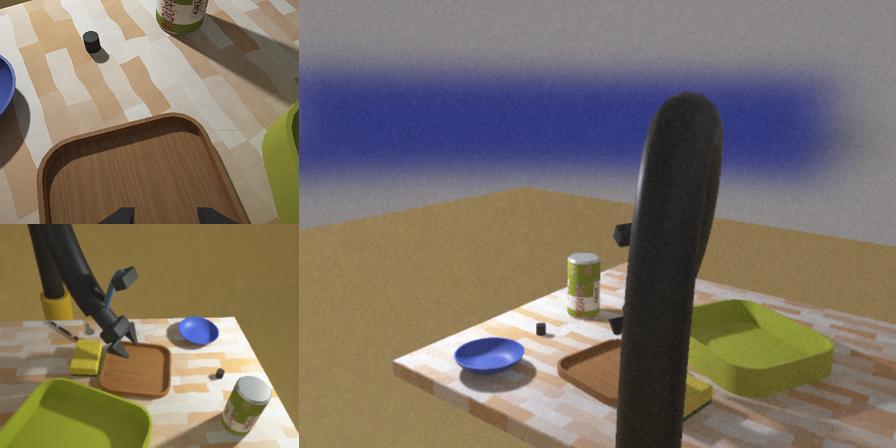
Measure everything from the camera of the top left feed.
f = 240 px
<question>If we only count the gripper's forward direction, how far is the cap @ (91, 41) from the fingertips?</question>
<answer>0.17 metres</answer>
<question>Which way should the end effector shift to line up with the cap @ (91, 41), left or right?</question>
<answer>Left</answer>
